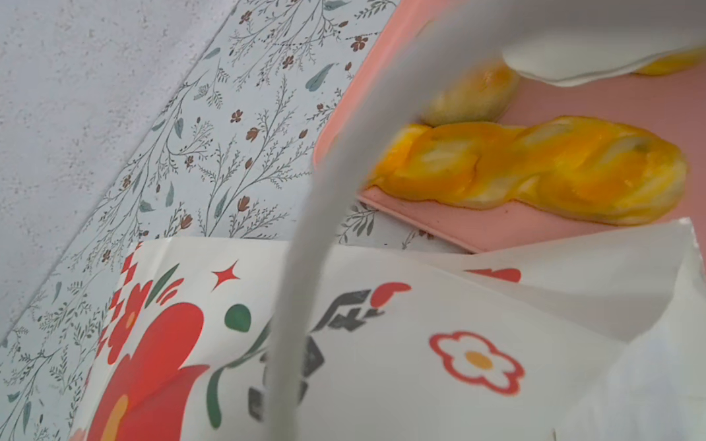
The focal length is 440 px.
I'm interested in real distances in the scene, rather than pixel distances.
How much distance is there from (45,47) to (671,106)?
0.564m

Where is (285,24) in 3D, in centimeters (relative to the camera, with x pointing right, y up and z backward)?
(-7.8, 20.0, -48.3)

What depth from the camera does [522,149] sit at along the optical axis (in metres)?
0.263

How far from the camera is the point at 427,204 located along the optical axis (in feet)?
1.013

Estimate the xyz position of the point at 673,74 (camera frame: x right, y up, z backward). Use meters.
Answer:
(0.169, 0.073, -0.276)

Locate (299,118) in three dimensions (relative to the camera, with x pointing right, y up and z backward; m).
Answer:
(-0.053, 0.088, -0.411)

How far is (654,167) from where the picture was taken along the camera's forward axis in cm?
23.2

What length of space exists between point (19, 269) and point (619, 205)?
638mm

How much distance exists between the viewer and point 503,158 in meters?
0.268

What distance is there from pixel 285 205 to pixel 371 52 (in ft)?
0.460

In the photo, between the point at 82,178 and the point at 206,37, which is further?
the point at 206,37

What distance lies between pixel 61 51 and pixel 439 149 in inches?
17.91

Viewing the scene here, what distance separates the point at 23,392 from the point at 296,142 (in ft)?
1.319

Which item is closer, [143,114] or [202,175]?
[202,175]

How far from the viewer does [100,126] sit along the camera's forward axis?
0.530m

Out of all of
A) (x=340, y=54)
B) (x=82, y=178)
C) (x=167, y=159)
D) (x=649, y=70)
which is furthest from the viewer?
(x=82, y=178)

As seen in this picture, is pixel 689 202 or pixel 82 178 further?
pixel 82 178

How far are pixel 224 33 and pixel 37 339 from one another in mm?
414

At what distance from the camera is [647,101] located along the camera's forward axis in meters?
0.276

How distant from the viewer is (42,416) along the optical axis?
0.409 meters

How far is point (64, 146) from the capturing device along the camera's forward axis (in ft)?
1.671

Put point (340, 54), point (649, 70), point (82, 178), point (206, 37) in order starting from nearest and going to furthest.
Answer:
point (649, 70) → point (340, 54) → point (82, 178) → point (206, 37)

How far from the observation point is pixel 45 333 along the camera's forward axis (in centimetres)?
46.3
